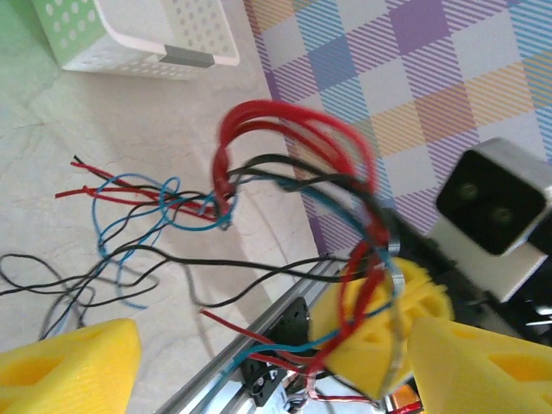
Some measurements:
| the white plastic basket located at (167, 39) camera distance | 45.2 cm |
